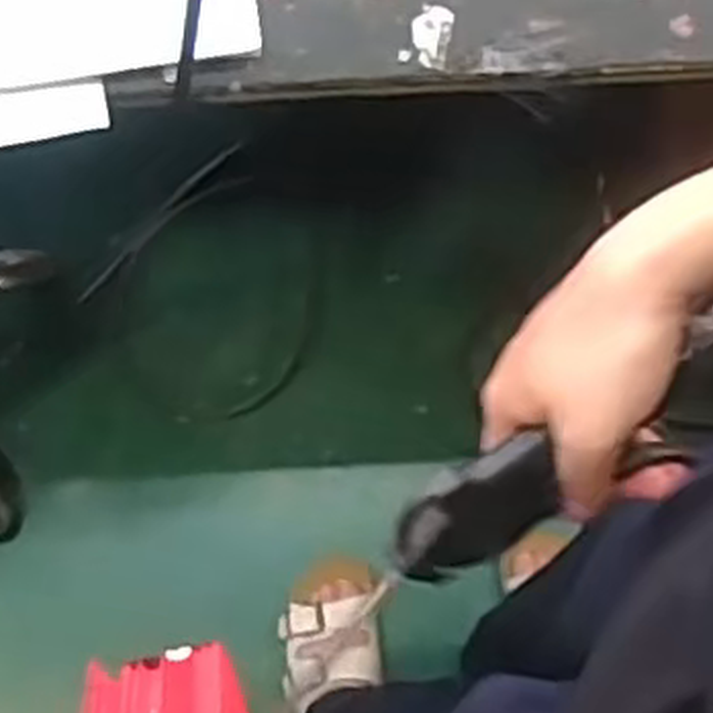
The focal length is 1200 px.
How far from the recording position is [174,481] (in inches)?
50.24

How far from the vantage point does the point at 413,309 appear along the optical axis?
1.32 metres

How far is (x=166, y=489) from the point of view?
1274 millimetres

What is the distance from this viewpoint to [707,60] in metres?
0.65

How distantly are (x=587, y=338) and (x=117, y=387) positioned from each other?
0.89 meters

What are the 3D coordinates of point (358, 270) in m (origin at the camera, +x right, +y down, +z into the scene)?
(0.001, -0.094, 1.322)

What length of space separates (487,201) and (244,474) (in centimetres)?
39.5

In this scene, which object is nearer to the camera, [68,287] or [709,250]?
[709,250]

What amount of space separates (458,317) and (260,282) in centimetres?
21.9

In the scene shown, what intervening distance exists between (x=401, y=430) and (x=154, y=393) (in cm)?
26.7

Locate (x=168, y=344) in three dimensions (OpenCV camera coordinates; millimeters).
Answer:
(-203, -13, 1278)

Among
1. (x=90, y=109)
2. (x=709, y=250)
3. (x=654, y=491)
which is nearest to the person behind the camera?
(x=709, y=250)

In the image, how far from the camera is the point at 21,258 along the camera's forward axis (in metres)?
1.23

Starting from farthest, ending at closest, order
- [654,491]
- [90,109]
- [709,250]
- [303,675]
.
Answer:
1. [303,675]
2. [90,109]
3. [654,491]
4. [709,250]

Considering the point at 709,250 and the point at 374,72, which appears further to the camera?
the point at 374,72

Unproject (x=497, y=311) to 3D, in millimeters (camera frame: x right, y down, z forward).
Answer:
(151, -49, 1328)

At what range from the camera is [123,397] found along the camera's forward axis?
1268 mm

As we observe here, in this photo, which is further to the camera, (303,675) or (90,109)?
(303,675)

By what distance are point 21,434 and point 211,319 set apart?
236 millimetres

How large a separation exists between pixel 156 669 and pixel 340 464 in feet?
2.26

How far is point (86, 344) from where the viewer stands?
1255 millimetres

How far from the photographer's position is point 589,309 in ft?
1.43

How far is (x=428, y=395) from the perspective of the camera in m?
1.30
